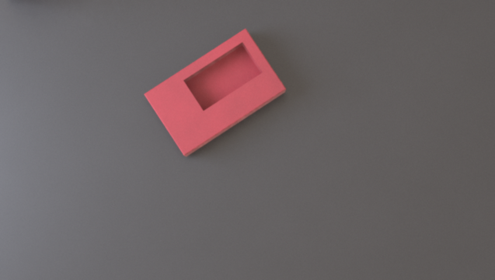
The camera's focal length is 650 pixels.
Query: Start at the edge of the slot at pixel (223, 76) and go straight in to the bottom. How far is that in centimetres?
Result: 0.9
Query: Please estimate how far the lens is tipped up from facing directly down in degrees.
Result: 4
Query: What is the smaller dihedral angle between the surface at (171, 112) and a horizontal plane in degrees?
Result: 0
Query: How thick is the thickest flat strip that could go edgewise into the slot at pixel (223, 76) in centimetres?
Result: 2.2
